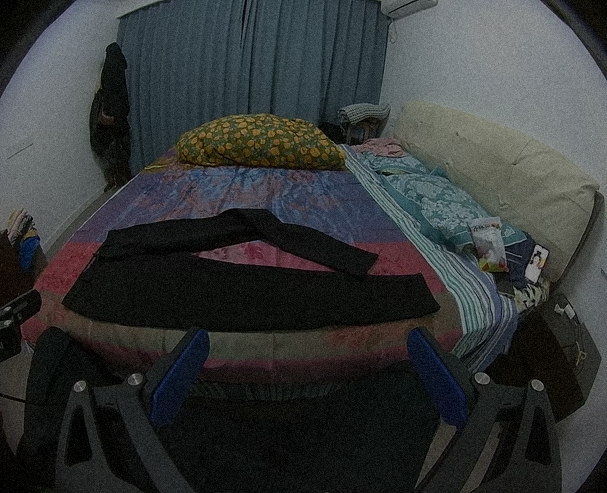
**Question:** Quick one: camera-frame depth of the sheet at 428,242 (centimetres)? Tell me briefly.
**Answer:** Maybe 73 centimetres.

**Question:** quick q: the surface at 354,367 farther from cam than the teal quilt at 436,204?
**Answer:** no

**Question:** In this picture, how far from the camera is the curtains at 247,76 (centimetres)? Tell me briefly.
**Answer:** 188 centimetres or so.

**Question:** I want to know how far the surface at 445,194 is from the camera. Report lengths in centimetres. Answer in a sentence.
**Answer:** It's roughly 84 centimetres from the lens.

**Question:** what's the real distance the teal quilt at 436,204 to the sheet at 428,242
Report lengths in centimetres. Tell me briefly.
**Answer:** ~17 centimetres

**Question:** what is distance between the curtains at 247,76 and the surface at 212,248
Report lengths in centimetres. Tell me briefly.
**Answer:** About 236 centimetres, straight-line.

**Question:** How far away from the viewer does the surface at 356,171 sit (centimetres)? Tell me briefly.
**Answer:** 128 centimetres, roughly.

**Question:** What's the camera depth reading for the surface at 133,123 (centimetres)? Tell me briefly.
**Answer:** About 184 centimetres from the camera.

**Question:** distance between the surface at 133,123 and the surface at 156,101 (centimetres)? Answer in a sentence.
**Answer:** I'd say 39 centimetres.

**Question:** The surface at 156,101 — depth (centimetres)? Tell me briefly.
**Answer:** About 181 centimetres from the camera.

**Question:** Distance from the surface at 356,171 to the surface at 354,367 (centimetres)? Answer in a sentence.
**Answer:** I'd say 114 centimetres.

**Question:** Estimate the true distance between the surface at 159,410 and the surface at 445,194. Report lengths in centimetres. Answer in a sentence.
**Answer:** The distance is about 106 centimetres.

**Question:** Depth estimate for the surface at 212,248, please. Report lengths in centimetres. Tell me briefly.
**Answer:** Close to 59 centimetres.

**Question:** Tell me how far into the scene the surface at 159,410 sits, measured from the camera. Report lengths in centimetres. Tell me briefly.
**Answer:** Close to 6 centimetres.

